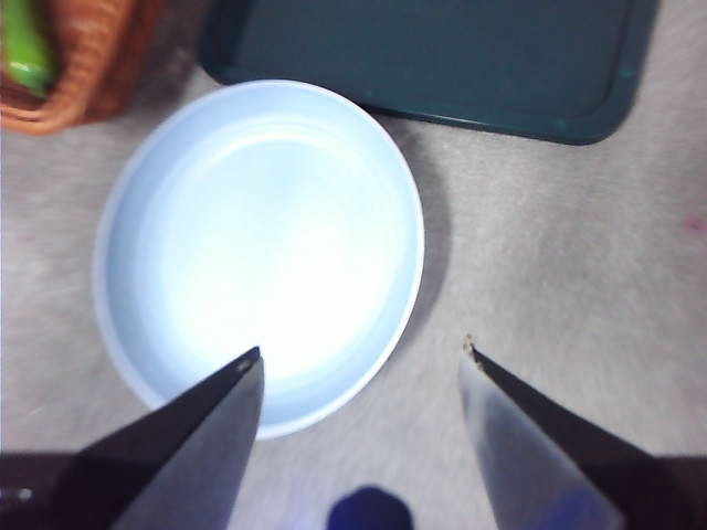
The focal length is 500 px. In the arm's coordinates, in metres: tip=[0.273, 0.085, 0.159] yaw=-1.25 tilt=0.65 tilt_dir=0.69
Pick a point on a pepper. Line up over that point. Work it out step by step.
Pepper: at (30, 63)
Spot straight below the gripper: (434, 382)
Gap right in the image ≈ -0.262 m
Gap up in the image ≈ 0.204 m
Image right, in the arm's axes = (cos(yaw), sin(yaw)) = (cos(-1.25), sin(-1.25)) = (0.315, -0.949)
Image up, in the arm's axes = (-sin(yaw), cos(yaw)) = (0.949, 0.315)
Move = gap right × image right + gap up × image up = -0.262 × (0.315, -0.949) + 0.204 × (0.949, 0.315) = (0.111, 0.313) m
New position = tip + move = (0.273, 0.085) + (0.111, 0.313) = (0.384, 0.398) m
Length of the move = √(0.111² + 0.313²) = 0.332 m
Already lined up (within 0.02 m)? 0.332 ≥ 0.02, so no
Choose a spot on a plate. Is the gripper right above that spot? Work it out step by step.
Plate: at (261, 225)
Spot straight below the gripper: (434, 382)
Gap right in the image ≈ -0.103 m
Gap up in the image ≈ 0.091 m
Image right, in the arm's axes = (cos(yaw), sin(yaw)) = (cos(-1.25), sin(-1.25)) = (0.315, -0.949)
Image up, in the arm's axes = (-sin(yaw), cos(yaw)) = (0.949, 0.315)
Move = gap right × image right + gap up × image up = -0.103 × (0.315, -0.949) + 0.091 × (0.949, 0.315) = (0.054, 0.126) m
New position = tip + move = (0.273, 0.085) + (0.054, 0.126) = (0.327, 0.211) m
Length of the move = √(0.054² + 0.126²) = 0.137 m
Lined up (within 0.02 m)? 0.137 ≥ 0.02, so no
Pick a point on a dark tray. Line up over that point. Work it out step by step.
Dark tray: at (538, 69)
Spot straight below the gripper: (434, 382)
Gap right in the image ≈ 0.061 m
Gap up in the image ≈ 0.166 m
Image right, in the arm's axes = (cos(yaw), sin(yaw)) = (cos(-1.25), sin(-1.25)) = (0.315, -0.949)
Image up, in the arm's axes = (-sin(yaw), cos(yaw)) = (0.949, 0.315)
Move = gap right × image right + gap up × image up = 0.061 × (0.315, -0.949) + 0.166 × (0.949, 0.315) = (0.177, -0.006) m
New position = tip + move = (0.273, 0.085) + (0.177, -0.006) = (0.450, 0.079) m
Length of the move = √(0.177² + (-0.006)²) = 0.177 m
Already lined up (within 0.02 m)? 0.177 ≥ 0.02, so no
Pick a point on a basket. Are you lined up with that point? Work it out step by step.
Basket: at (102, 39)
Spot straight below the gripper: (434, 382)
Gap right in the image ≈ -0.176 m
Gap up in the image ≈ 0.186 m
Image right, in the arm's axes = (cos(yaw), sin(yaw)) = (cos(-1.25), sin(-1.25)) = (0.315, -0.949)
Image up, in the arm's axes = (-sin(yaw), cos(yaw)) = (0.949, 0.315)
Move = gap right × image right + gap up × image up = -0.176 × (0.315, -0.949) + 0.186 × (0.949, 0.315) = (0.121, 0.226) m
New position = tip + move = (0.273, 0.085) + (0.121, 0.226) = (0.394, 0.311) m
Length of the move = √(0.121² + 0.226²) = 0.256 m
Lined up (within 0.02 m)? 0.256 ≥ 0.02, so no
